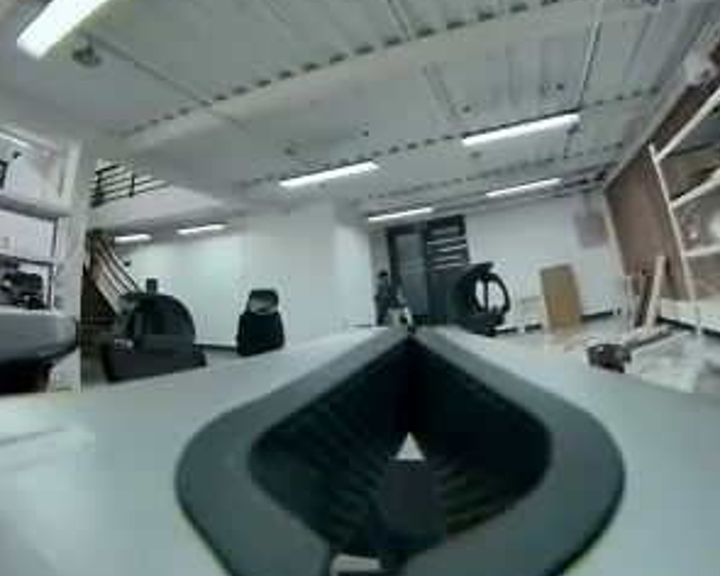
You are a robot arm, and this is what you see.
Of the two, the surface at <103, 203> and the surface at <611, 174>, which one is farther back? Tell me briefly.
It's the surface at <103, 203>.
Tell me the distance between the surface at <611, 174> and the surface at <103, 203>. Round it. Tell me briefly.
Close to 26 feet.
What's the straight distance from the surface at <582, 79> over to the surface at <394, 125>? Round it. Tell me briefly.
I get 7 feet.
